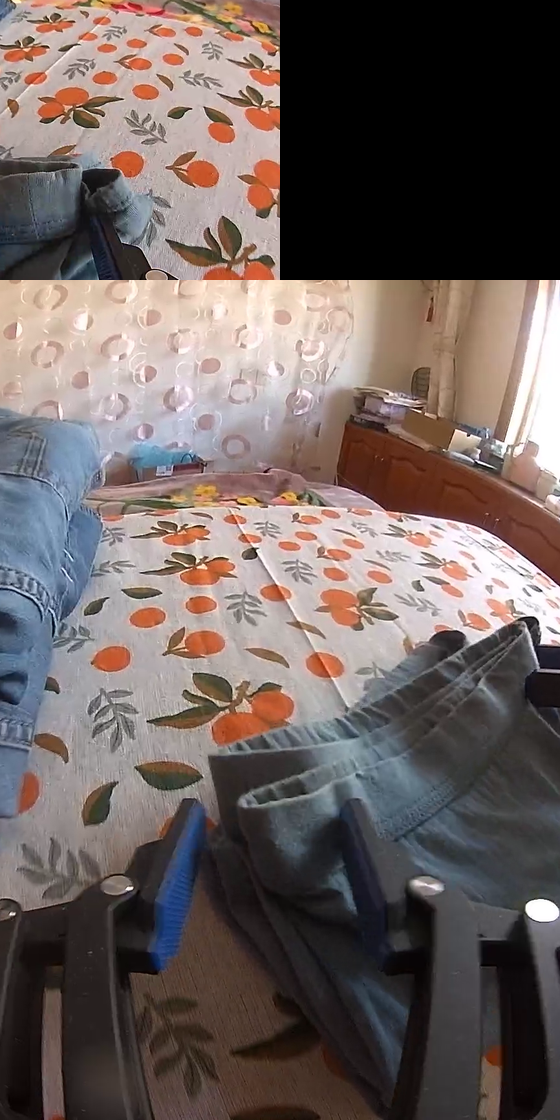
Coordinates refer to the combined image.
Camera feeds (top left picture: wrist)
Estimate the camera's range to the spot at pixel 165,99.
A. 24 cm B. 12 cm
A. 24 cm
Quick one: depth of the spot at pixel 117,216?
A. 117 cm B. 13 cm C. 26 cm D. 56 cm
B. 13 cm
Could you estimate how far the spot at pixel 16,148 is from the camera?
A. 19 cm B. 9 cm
A. 19 cm
